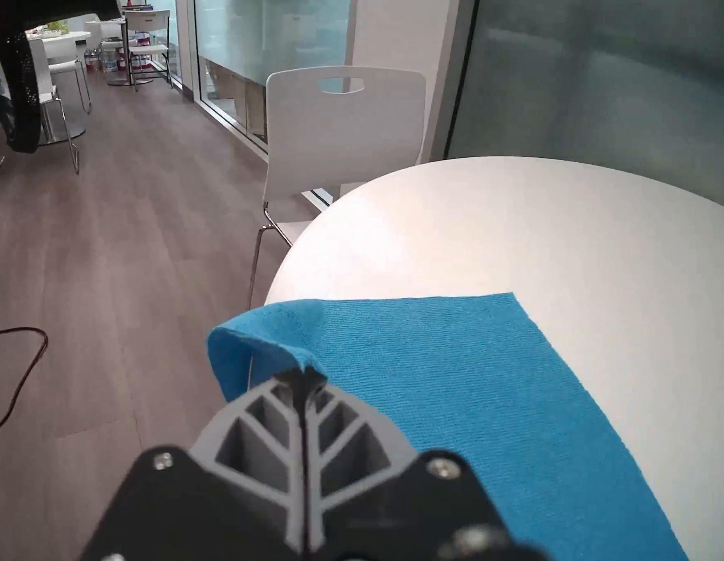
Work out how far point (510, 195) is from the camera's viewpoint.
52.8 centimeters
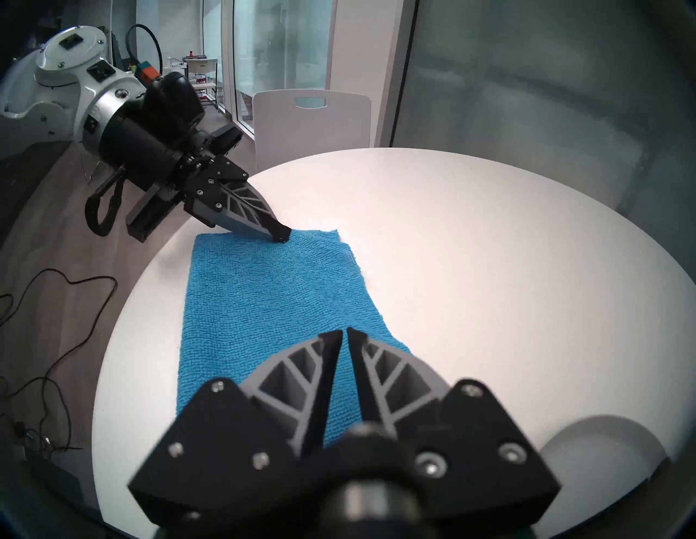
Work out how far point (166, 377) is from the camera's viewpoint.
15.0 centimeters
